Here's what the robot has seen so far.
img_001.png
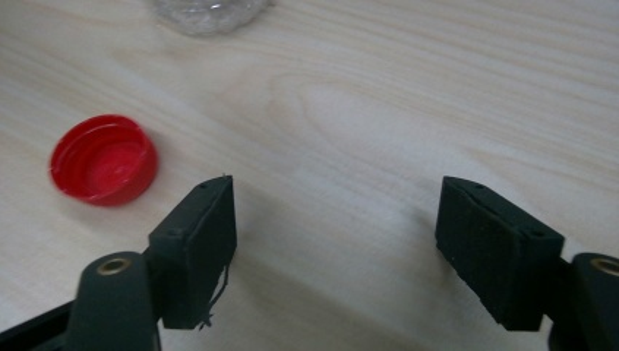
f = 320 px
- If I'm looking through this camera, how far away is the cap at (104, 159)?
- 117mm
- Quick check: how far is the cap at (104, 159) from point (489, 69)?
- 158mm
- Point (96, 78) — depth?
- 137mm
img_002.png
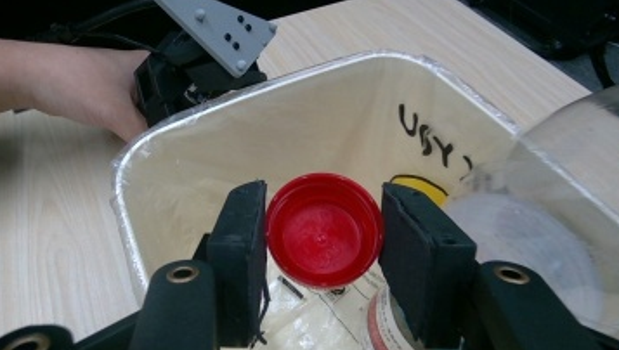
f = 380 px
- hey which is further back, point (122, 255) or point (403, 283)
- point (122, 255)
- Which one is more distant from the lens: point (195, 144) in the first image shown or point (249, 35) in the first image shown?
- point (249, 35) in the first image shown
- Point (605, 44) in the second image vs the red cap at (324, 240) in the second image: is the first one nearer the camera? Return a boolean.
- false
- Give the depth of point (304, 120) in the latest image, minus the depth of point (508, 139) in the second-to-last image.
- 78mm
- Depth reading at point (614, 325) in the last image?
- 103mm
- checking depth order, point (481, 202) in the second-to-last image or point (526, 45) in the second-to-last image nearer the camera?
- point (481, 202) in the second-to-last image
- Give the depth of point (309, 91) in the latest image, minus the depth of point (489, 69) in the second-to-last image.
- 52mm
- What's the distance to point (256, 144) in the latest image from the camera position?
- 191mm
